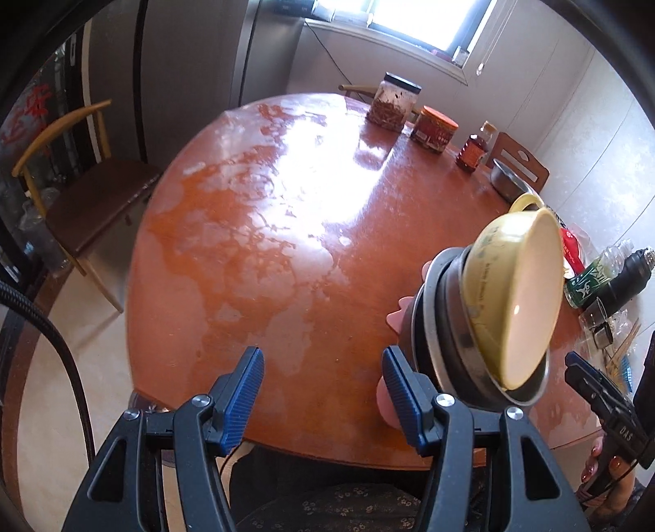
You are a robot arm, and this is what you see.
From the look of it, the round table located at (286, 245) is 22.8 cm from the camera.
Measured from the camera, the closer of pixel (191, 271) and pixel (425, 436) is pixel (425, 436).
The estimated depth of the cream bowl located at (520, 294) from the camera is 8.3 cm.
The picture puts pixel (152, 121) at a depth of 69.9 cm.
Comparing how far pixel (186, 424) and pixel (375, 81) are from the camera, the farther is pixel (375, 81).
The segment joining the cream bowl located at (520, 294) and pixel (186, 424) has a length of 13.4 cm.
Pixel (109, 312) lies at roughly 76.3 cm from the camera.
